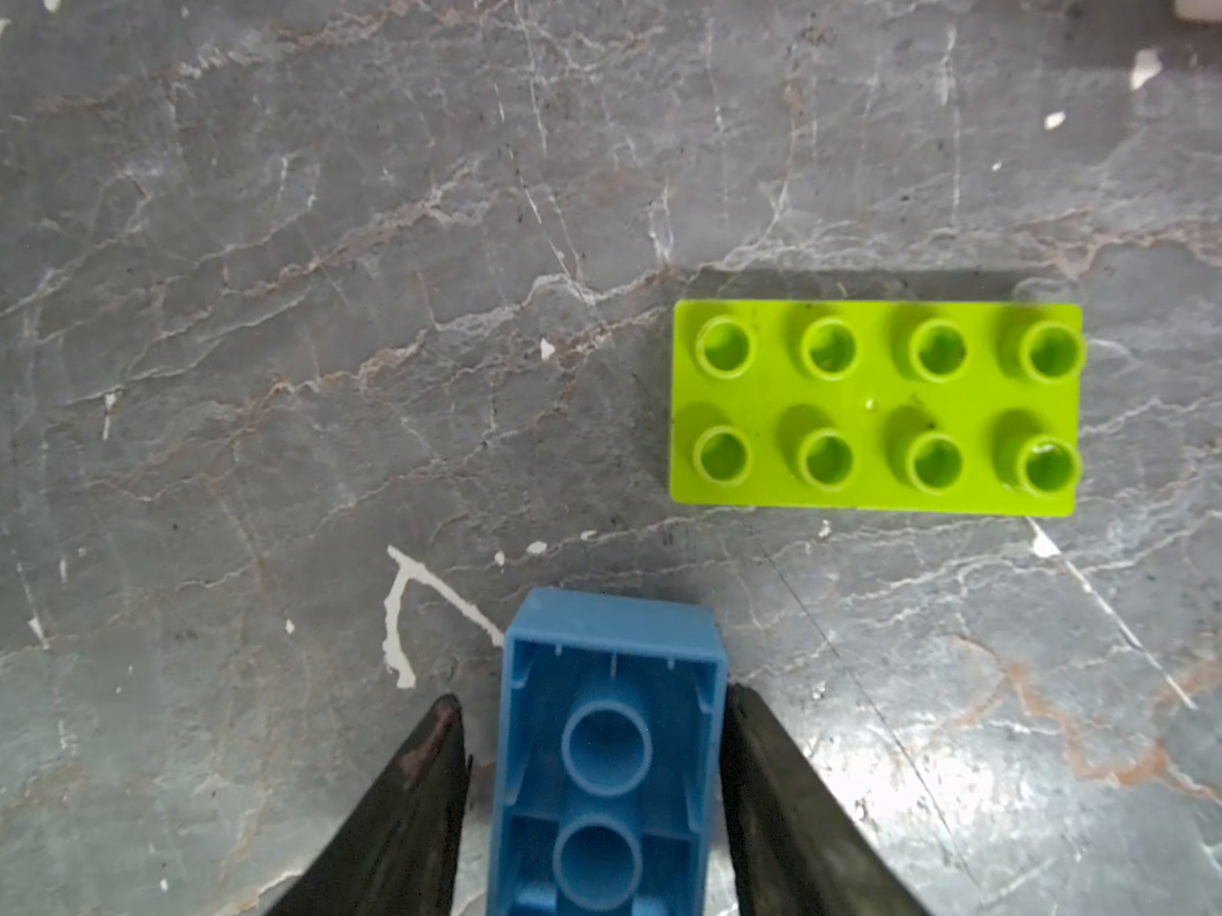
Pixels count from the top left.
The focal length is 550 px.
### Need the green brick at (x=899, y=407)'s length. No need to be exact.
Judging from the image, the green brick at (x=899, y=407) is about 6 centimetres long.

